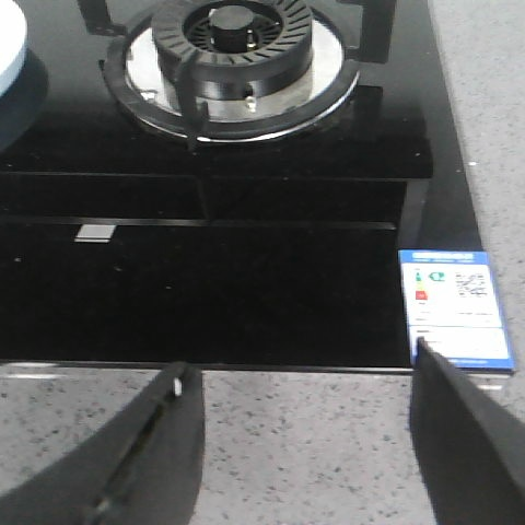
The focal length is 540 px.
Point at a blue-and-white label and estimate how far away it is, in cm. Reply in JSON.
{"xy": [452, 305], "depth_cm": 26.6}
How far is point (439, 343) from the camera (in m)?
0.25
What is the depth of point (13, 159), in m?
0.33
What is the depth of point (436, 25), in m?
0.43
